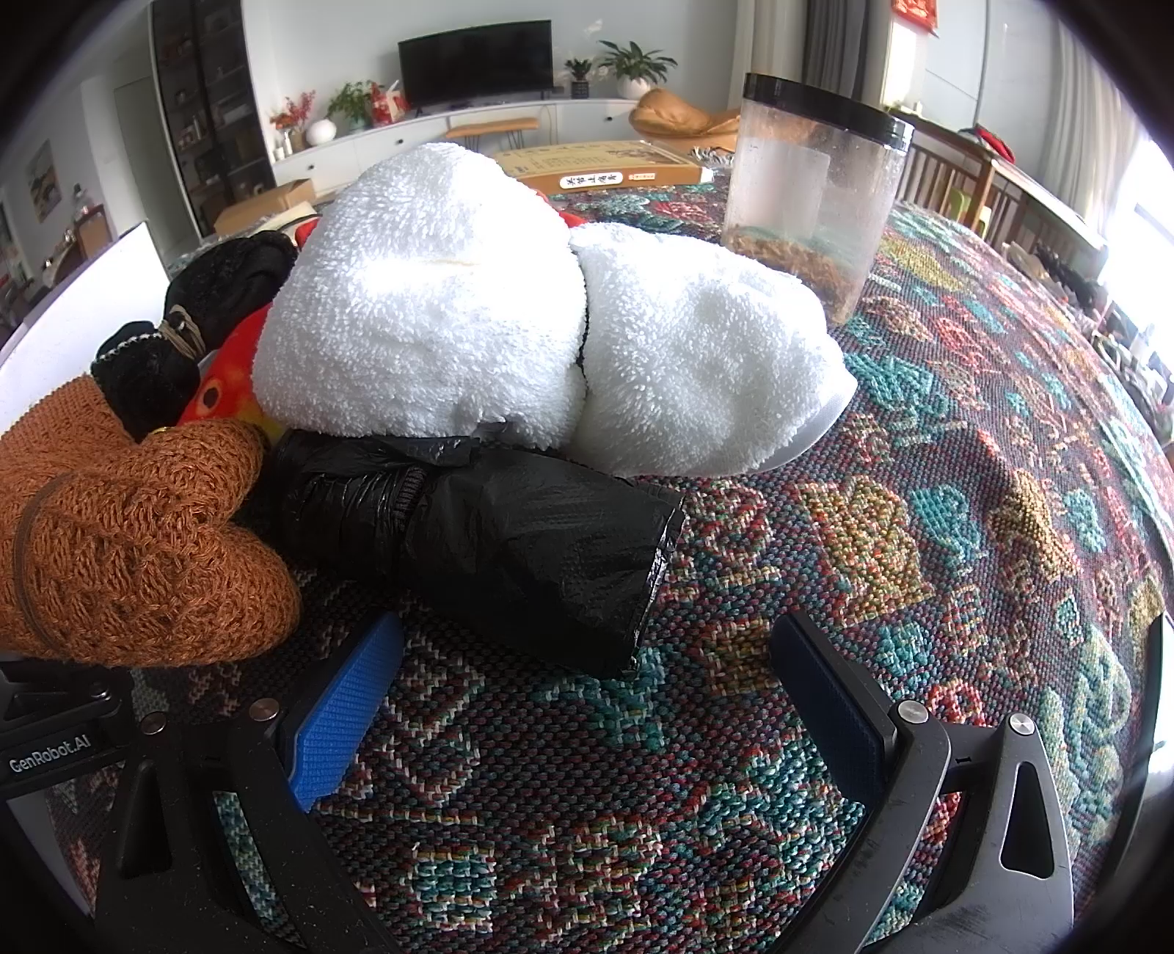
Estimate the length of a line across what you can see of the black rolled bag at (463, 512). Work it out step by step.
True size ≈ 3.9 cm
Endpoints: (433, 607), (487, 440)
Apparent size = sqrt((487 - 433)^2 + (607 - 440)^2) = 176 px
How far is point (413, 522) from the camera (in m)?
0.092
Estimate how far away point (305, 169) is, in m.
1.904
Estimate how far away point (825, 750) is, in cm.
7.4
